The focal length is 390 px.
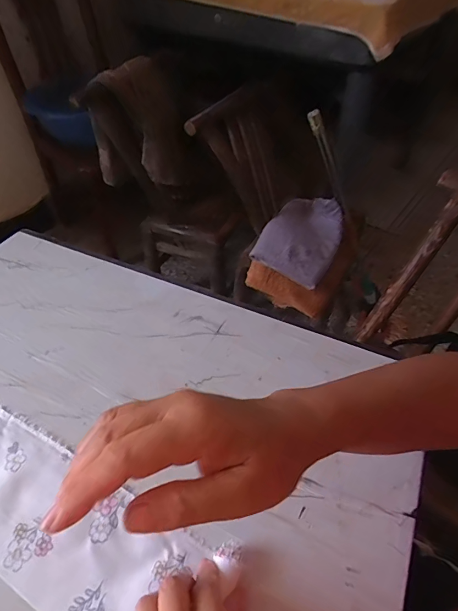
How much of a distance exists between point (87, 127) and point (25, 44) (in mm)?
488

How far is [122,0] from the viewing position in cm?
124.8

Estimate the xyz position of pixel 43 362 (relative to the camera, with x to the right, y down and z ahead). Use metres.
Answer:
(-0.212, 0.065, 0.448)

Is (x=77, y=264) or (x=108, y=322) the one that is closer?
(x=108, y=322)

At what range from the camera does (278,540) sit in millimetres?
323

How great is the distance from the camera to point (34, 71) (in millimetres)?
1311

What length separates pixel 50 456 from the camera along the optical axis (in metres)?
0.371

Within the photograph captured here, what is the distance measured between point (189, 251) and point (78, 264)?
0.602 m

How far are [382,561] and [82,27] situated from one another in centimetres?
167.1

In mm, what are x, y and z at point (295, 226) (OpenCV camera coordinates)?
(165, -195, 978)

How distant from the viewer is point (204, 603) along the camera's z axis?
0.252 m

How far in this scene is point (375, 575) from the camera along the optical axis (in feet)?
1.018

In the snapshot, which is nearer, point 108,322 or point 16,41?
point 108,322

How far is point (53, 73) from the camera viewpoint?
136.2 centimetres

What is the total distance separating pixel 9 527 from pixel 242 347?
0.278 meters

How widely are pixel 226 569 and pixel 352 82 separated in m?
1.113

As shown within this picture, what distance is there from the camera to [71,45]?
1.363 meters

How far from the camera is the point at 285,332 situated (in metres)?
0.474

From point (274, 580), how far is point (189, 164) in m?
1.054

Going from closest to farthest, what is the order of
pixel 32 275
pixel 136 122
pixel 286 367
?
pixel 286 367 → pixel 32 275 → pixel 136 122

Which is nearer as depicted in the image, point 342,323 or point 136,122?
point 136,122

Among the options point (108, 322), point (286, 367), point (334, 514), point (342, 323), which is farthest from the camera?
point (342, 323)

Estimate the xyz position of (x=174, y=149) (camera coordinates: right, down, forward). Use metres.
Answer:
(-0.153, -0.440, 1.116)
